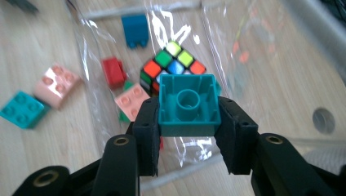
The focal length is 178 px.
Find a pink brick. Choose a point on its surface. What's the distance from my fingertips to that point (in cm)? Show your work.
Where the fingertips would meet: at (186, 108), depth ≈ 11.2 cm
Pink brick: at (130, 101), depth ≈ 18.7 cm
Forward = object depth - fingertip depth = 18.7 - 11.2 = 7.5 cm
Right of the fingertips ≈ -5.4 cm
Down from the fingertips ≈ -0.3 cm
Distance = √(forward² + right² + down²) = √(7.5² + (-5.4)² + (-0.3)²) = 9.2 cm
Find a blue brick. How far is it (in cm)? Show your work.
Location: (135, 27)
Edge pixels: (133, 14), (139, 45)
Apparent size = √((139 - 133)² + (45 - 14)²) = 32 px
True size ≈ 4.1 cm
Distance from the camera = focal length · true size / apparent size = 178 · 4.1 / 32 = 22.8 cm
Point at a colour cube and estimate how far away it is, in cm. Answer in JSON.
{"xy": [173, 61], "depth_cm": 20.1}
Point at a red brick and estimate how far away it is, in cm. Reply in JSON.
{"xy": [113, 73], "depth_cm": 20.9}
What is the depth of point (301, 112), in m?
0.301
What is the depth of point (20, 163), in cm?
19.7
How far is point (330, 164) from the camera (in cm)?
29.1
